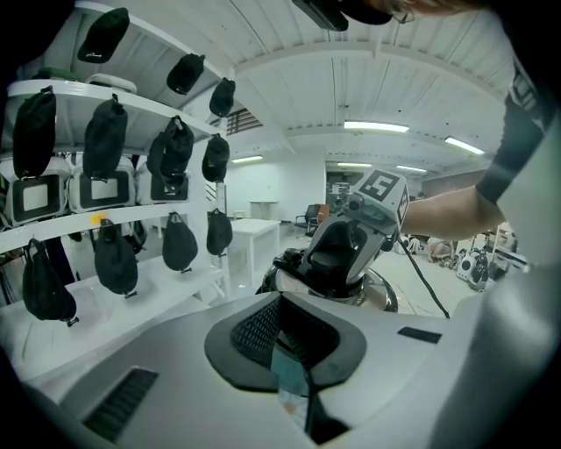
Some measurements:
The depth of the point at (298, 115) is 2.3 meters.
Between the point at (244, 206) and the point at (316, 120), the more distant from the lens is the point at (244, 206).
Comparing how far the point at (171, 300) and the point at (385, 184) are from the camera, the nearer is the point at (385, 184).
Relative to the camera, the point at (365, 233) sits at a depth of 0.2 meters.
The point at (234, 130) has a depth from the camera of 3.5 meters.
